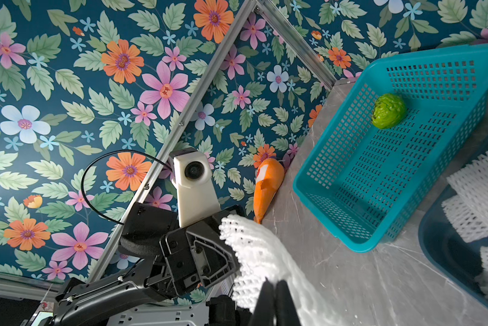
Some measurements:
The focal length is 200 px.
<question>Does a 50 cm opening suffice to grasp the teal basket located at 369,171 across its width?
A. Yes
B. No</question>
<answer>A</answer>
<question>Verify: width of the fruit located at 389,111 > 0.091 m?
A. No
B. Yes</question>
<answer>A</answer>
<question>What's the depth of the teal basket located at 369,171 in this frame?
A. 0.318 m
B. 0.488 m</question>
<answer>B</answer>
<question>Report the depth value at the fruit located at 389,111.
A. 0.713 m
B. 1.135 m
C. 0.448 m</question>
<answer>C</answer>
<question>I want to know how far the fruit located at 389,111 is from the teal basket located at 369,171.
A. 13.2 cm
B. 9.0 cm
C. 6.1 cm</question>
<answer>A</answer>
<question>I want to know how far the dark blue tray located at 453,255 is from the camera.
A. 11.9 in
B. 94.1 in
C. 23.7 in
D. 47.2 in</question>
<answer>A</answer>
